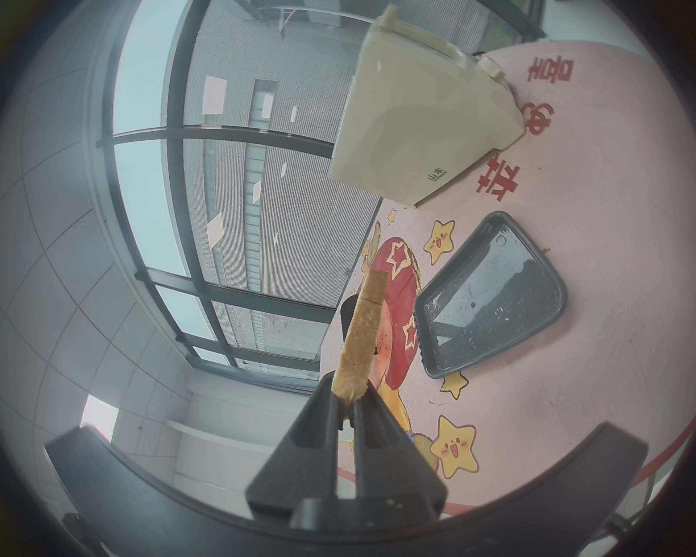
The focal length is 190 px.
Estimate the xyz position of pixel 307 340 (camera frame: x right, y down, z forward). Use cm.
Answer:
(-54.4, 84.5, 244.2)

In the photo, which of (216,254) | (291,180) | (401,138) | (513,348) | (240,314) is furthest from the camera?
(240,314)

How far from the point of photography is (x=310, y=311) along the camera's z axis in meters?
1.908

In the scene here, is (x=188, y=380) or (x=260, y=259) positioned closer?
(x=260, y=259)

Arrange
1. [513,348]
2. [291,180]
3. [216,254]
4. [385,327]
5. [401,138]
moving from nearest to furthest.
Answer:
[513,348], [401,138], [385,327], [291,180], [216,254]

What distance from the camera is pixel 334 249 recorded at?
149.4 centimetres

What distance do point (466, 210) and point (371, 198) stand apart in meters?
1.106

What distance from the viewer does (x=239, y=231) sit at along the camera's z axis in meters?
1.350

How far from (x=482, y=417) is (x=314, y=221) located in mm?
1366

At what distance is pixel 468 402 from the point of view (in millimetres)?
135

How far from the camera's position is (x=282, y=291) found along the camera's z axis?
1.834 m

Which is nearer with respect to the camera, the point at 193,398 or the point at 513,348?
the point at 513,348

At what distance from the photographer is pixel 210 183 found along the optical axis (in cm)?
106.4

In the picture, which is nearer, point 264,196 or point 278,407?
point 264,196

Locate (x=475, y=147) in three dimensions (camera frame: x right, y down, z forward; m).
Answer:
(0.133, -0.136, 0.148)

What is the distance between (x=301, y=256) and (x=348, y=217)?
1.715 feet

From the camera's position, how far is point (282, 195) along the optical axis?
1.175 m

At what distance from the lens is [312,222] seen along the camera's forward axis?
1.329 m

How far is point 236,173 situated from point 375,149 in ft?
4.163

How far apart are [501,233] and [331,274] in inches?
61.92

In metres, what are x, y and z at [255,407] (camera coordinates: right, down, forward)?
(-1.737, 2.436, 2.886)

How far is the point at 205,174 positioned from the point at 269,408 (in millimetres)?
3756

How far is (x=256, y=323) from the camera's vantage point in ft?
7.120
